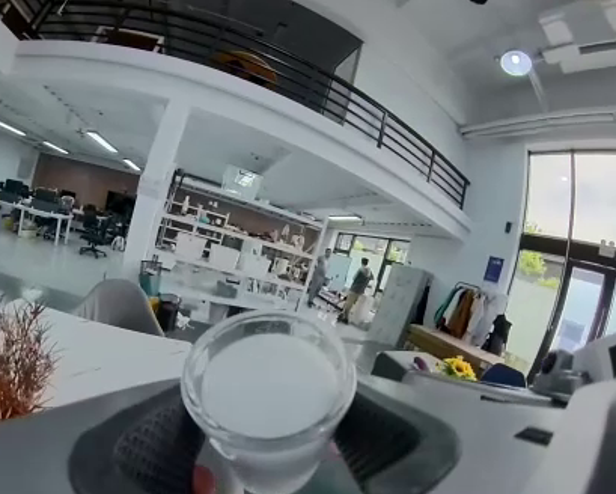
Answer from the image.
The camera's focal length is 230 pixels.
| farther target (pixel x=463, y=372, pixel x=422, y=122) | pixel x=422, y=122 |
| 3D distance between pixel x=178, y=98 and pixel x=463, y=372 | 10.3 ft |
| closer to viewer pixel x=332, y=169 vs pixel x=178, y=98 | pixel x=178, y=98 |
